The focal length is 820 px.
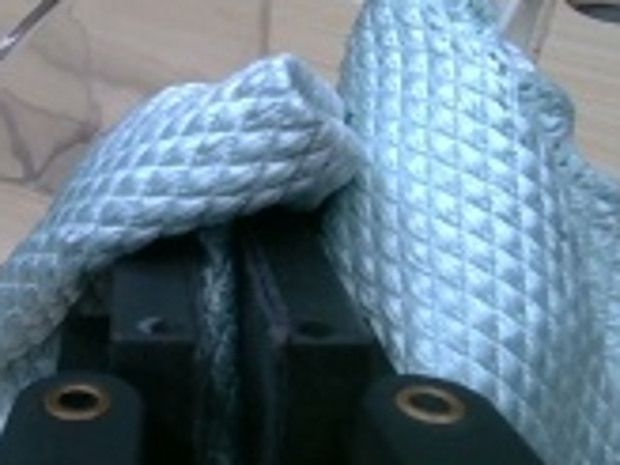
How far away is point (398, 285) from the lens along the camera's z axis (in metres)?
0.090

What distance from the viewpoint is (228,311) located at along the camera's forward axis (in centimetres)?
9.0

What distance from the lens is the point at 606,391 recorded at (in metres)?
0.107

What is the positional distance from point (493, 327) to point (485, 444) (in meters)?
0.022

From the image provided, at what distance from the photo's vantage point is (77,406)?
0.221 ft

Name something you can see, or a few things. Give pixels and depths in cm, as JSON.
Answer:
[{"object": "pale blue cloth", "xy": [436, 190], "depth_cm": 9.3}]

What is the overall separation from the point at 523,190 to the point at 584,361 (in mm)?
21

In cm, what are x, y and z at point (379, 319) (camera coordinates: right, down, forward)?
(0.7, 0.9, 8.9)

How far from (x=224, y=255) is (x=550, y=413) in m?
0.037

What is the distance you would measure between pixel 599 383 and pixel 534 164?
1.11 inches

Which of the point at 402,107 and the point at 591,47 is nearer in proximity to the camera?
the point at 402,107

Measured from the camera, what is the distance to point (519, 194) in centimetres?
9.4

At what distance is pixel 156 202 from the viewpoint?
84mm

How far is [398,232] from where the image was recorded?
9.2 cm

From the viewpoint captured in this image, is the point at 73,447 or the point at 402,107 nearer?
the point at 73,447

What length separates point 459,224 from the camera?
0.092 m

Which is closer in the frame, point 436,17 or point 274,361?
point 274,361

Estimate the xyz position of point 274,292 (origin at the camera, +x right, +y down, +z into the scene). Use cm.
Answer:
(-0.4, 0.6, 8.1)
